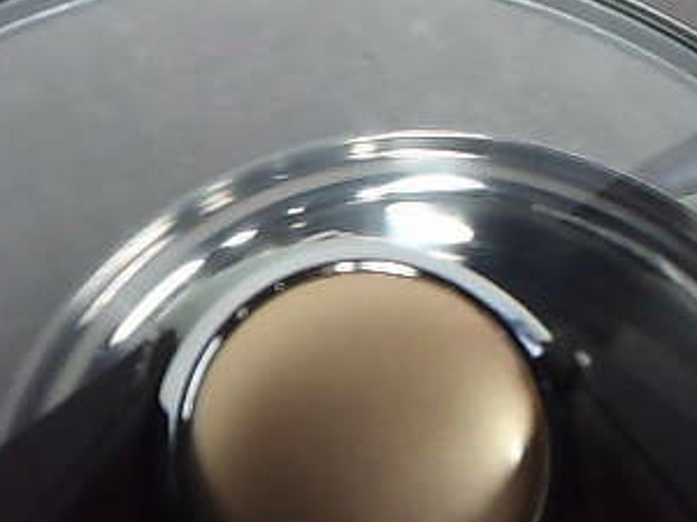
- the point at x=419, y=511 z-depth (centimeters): 10.4
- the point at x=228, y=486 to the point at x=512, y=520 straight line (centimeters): 2.8
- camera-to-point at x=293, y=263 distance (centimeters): 11.4
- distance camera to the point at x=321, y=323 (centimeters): 11.0
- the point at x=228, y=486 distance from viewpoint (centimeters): 10.5
